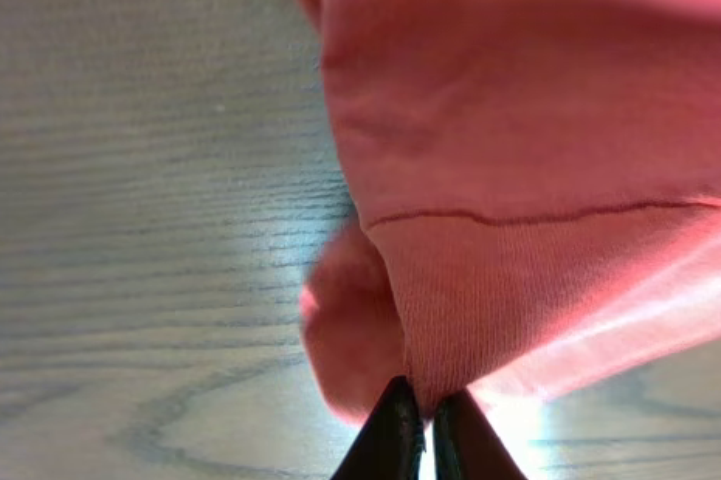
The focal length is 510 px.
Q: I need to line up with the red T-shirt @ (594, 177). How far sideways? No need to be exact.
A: 6 centimeters right, approximately.
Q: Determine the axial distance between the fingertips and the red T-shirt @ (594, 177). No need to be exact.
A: 8 centimeters or so.
